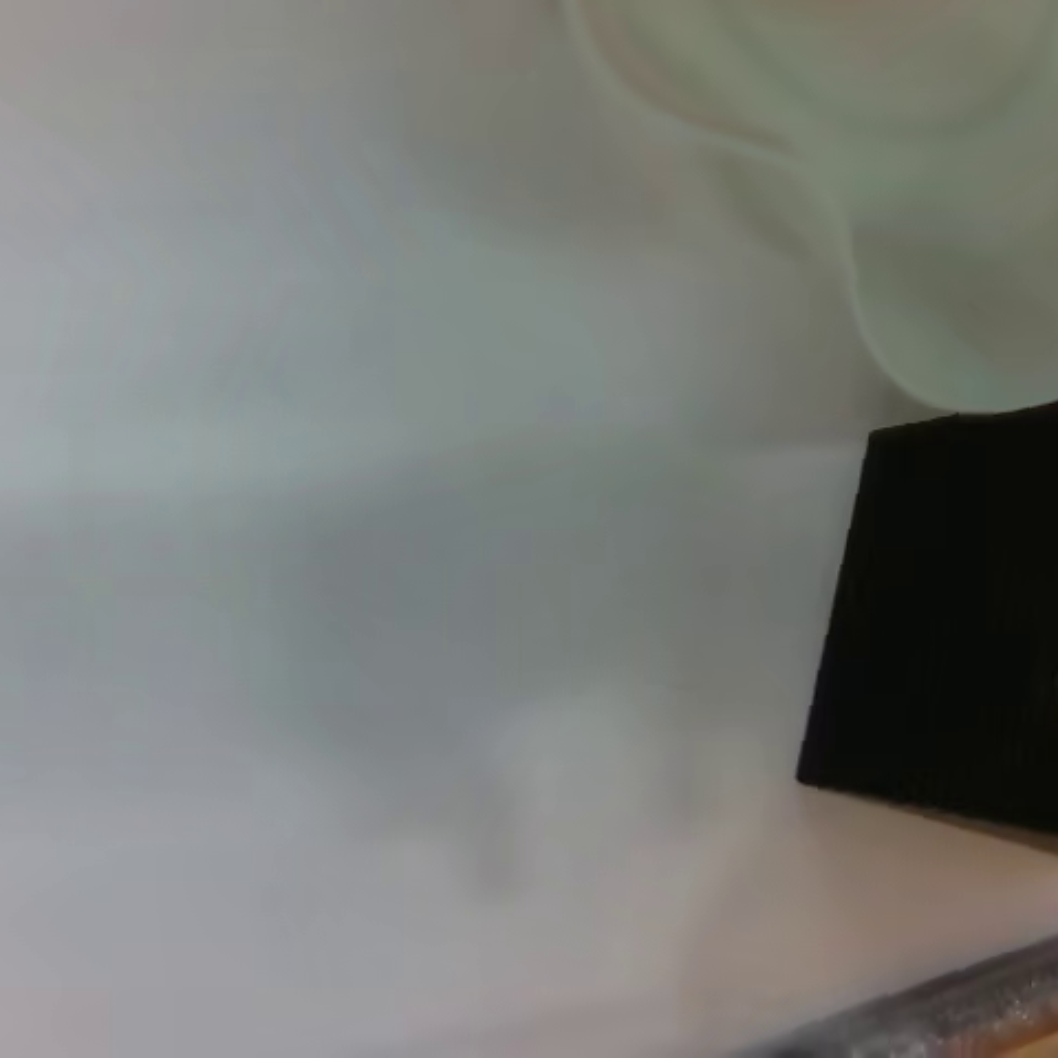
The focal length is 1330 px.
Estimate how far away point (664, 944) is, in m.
0.24
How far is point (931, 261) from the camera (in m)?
0.27
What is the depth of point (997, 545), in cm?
22.2
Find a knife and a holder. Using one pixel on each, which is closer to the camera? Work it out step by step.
Knife: at (979, 999), depth ≈ 26.1 cm
Holder: at (970, 638), depth ≈ 22.2 cm
Comparison: 22.2 < 26.1
Closer to the camera: holder
